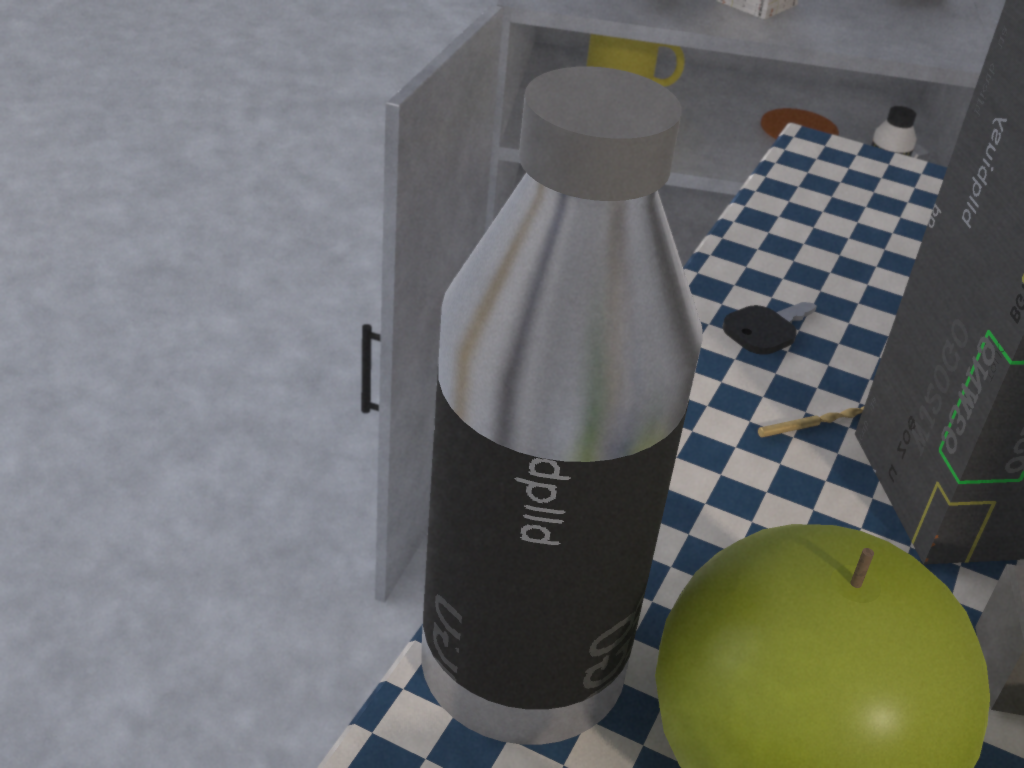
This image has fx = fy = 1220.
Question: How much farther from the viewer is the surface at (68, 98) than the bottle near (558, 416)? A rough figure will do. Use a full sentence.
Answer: The surface at (68, 98) sits deeper in the scene than the bottle near (558, 416), by 231 centimetres.

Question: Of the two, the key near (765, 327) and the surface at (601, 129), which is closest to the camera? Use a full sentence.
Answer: Checking the key near (765, 327) against the surface at (601, 129), the one with less depth is the surface at (601, 129).

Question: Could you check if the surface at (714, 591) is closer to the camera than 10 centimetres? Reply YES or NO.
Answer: NO

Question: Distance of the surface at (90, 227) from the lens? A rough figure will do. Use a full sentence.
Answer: Relative to the camera, the surface at (90, 227) sits at a depth of 219 centimetres.

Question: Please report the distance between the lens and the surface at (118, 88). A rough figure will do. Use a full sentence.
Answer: The camera sees the surface at (118, 88) at a depth of 261 centimetres.

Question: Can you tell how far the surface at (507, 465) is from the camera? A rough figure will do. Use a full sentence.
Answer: The z-distance from the camera to the surface at (507, 465) is 26 centimetres.

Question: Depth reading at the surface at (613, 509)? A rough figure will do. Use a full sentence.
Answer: From the viewpoint of this photo, the surface at (613, 509) is 26 centimetres away.

